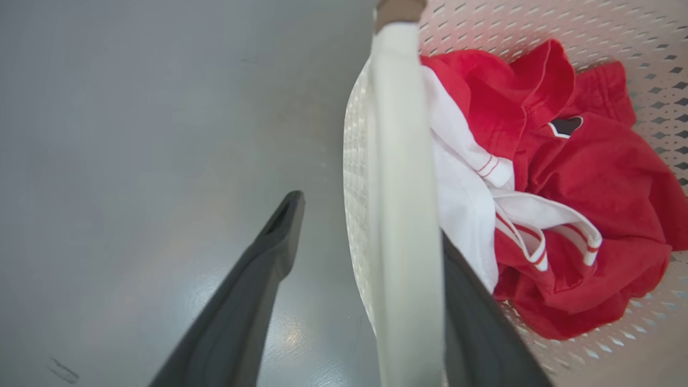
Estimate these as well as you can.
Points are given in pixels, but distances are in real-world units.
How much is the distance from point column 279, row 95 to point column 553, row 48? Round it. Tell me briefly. Just about 0.18 m.
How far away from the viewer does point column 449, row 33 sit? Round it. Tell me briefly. Looks like 0.15 m.
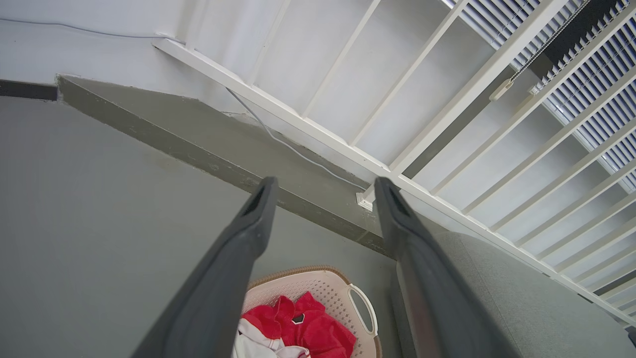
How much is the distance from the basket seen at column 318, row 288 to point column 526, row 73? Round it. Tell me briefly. Just about 0.96 m.
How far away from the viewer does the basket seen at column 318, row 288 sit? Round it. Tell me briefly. Looks like 0.58 m.
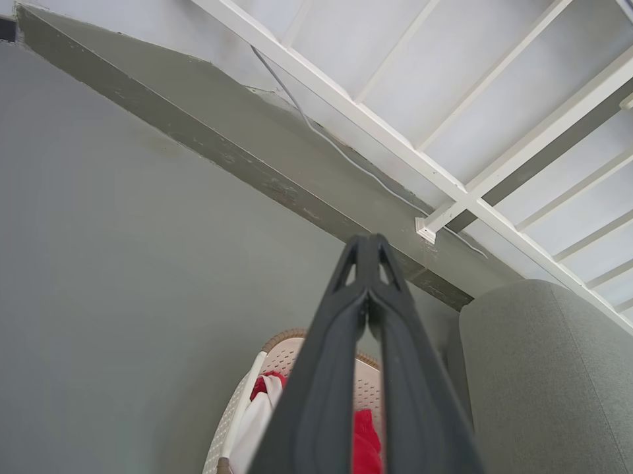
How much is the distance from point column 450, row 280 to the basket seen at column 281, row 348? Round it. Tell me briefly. Just about 0.59 m.
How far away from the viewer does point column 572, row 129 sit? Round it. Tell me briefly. Looks like 0.82 m.
